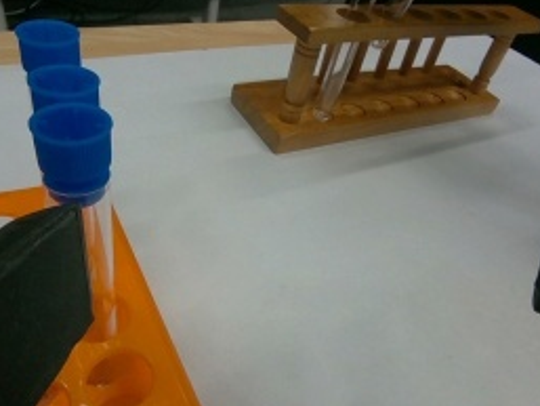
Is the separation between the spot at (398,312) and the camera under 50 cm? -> Yep.
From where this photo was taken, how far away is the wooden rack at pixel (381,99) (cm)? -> Approximately 36.3 cm.
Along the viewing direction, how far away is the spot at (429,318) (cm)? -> Approximately 22.8 cm.
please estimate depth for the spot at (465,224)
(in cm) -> Approximately 29.1 cm.
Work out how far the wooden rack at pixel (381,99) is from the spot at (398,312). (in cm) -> Approximately 19.4 cm.
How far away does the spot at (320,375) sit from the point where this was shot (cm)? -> Approximately 19.4 cm.
